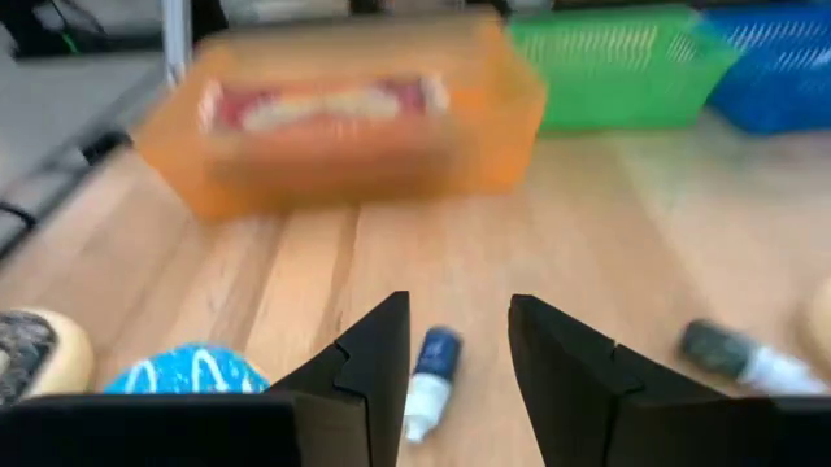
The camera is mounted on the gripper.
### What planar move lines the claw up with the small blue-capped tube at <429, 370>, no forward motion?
left: 0.6 cm / down: 6.0 cm

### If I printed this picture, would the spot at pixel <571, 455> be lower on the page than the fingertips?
yes

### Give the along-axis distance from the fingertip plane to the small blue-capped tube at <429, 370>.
4.9 cm

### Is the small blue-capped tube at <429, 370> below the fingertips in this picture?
yes

